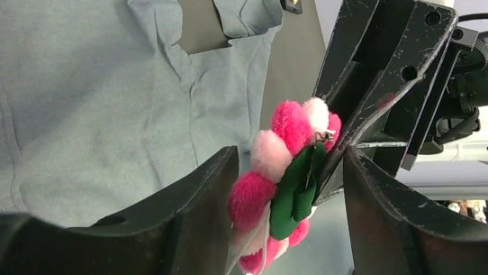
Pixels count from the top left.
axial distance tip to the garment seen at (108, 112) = 10.4 cm
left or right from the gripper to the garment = left
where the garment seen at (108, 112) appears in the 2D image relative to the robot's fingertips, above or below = above
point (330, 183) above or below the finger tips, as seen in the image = below
